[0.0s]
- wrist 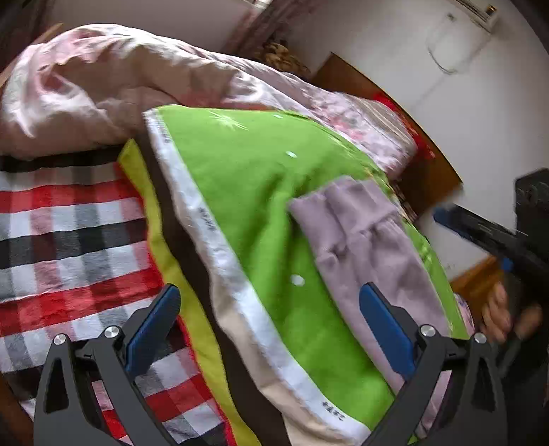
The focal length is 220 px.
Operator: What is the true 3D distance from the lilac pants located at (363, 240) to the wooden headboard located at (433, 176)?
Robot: about 151.5 centimeters
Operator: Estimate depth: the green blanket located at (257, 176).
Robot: about 21.9 centimeters
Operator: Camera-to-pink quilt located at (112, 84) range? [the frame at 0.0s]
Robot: about 25.9 centimeters
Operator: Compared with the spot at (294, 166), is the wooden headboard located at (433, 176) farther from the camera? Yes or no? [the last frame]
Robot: yes
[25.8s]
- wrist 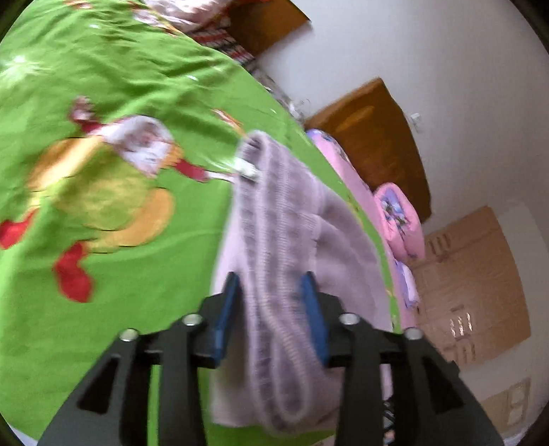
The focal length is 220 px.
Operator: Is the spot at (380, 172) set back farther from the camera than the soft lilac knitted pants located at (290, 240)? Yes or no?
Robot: yes
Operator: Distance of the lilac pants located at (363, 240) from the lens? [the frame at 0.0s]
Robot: about 21.7 centimeters
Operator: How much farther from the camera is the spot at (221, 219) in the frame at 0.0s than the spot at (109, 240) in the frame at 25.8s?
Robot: 9.5 centimeters
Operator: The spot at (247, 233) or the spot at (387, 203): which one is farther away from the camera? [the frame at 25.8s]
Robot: the spot at (387, 203)
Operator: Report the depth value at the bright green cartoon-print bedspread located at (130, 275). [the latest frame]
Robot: about 9.3 centimeters
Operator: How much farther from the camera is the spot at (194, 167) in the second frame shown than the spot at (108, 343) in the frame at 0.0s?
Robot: 10.5 centimeters
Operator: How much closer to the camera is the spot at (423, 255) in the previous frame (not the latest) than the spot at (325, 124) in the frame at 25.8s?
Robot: 100.2 centimeters
